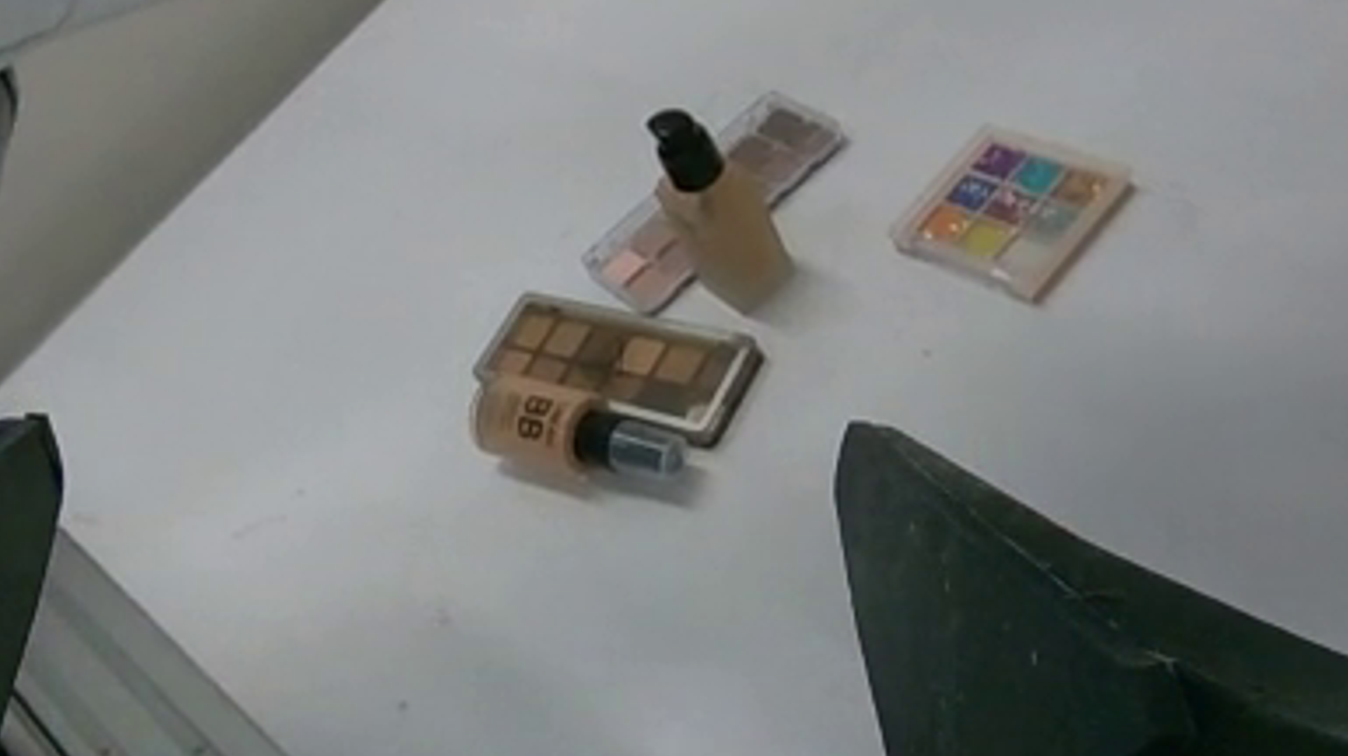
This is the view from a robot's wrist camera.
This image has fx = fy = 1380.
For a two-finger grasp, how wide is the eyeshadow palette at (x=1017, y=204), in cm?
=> A gripper closing on the eyeshadow palette at (x=1017, y=204) needs an opening of about 7.0cm.
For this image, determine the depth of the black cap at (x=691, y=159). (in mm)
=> Seen from the camera, the black cap at (x=691, y=159) lies at a depth of 559mm.
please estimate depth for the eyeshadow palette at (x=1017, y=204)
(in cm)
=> The z-distance from the camera to the eyeshadow palette at (x=1017, y=204) is 57.0cm.
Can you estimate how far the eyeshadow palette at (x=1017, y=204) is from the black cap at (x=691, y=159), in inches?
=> The black cap at (x=691, y=159) and the eyeshadow palette at (x=1017, y=204) are 5.5in apart.
